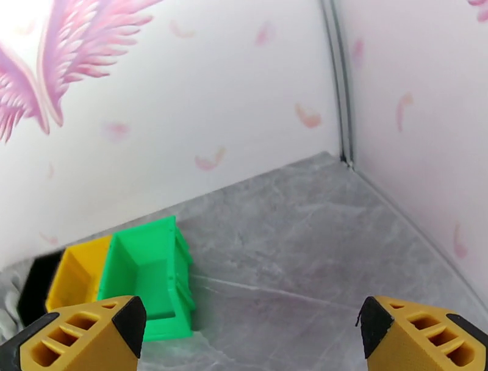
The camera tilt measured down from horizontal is 33°.
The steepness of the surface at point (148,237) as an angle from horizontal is 86°.
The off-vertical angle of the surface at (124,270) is 1°.
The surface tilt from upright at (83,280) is 3°.
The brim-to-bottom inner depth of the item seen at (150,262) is 76 mm.
